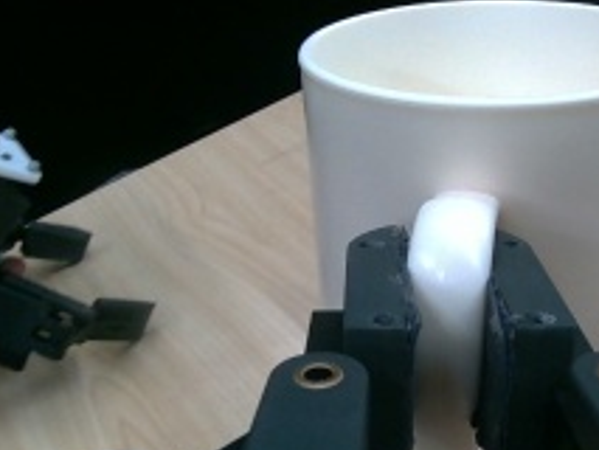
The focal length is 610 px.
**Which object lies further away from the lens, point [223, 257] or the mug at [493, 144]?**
Point [223, 257].

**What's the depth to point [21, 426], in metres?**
About 0.352 metres.

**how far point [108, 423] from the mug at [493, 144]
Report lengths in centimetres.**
About 30.7 centimetres.

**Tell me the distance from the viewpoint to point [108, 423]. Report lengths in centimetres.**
About 34.2 centimetres.

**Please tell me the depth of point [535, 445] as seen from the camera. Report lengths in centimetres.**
About 7.2 centimetres.

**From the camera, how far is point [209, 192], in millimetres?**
About 481 millimetres.

